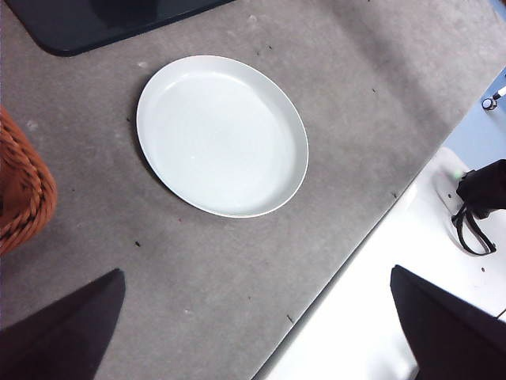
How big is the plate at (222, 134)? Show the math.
Physical span ≈ 18.8 cm
Edge pixels: (157, 71), (287, 201)
Apparent span = √((287 − 157)² + (201 − 71)²) = 184 px
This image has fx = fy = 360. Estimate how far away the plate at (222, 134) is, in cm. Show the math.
Depth = focal length × physical span ÷ apparent span = 360 × 18.8 ÷ 184 = 36.8 cm
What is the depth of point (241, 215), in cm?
35.1
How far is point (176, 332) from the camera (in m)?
0.303
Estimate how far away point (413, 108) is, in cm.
55.1
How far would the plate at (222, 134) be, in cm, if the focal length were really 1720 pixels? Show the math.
Depth = focal length × physical span ÷ apparent span = 1720 × 18.8 ÷ 184 = 175.7 cm
